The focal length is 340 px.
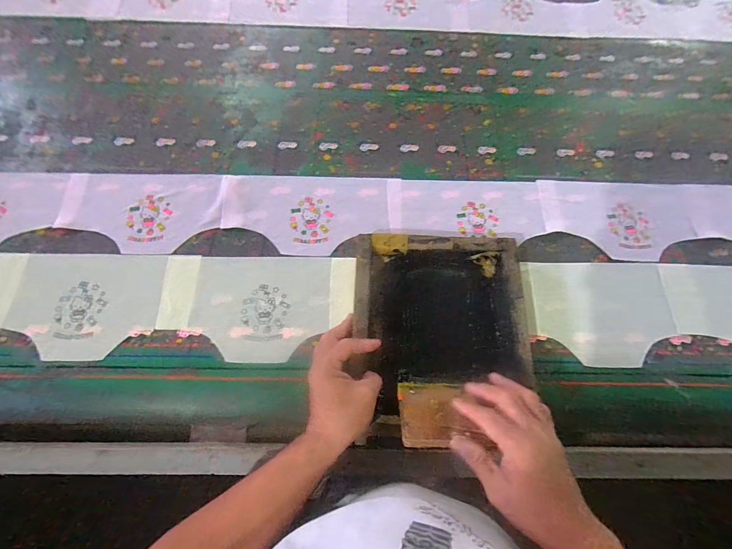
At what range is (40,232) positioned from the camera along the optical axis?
0.590m

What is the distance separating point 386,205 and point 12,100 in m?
0.811

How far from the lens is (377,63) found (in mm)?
729

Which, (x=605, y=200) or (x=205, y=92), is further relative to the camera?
(x=205, y=92)

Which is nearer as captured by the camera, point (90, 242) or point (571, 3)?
point (90, 242)

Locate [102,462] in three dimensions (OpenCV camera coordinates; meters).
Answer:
(-0.356, 0.254, 0.454)

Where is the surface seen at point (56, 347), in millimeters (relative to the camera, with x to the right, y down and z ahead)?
(-465, 110, 506)

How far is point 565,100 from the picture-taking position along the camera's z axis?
0.709m

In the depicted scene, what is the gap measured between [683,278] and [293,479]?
0.677 m

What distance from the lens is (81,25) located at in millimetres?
764

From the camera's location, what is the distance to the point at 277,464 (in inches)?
14.16

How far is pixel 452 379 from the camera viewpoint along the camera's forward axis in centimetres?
48.7

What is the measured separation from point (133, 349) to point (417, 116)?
64.5 centimetres

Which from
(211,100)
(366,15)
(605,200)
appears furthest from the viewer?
(366,15)

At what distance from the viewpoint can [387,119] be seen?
2.190 feet

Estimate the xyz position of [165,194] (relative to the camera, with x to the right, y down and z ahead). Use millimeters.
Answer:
(-360, -144, 605)

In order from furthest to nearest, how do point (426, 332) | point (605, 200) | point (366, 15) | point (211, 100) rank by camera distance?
point (366, 15)
point (211, 100)
point (605, 200)
point (426, 332)

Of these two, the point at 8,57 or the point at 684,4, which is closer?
the point at 8,57

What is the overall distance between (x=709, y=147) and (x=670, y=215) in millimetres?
210

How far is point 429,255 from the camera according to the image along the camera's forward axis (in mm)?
559

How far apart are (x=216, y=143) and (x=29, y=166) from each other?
343 millimetres

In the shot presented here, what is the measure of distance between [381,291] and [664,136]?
67.2 cm

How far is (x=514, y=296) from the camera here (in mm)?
498
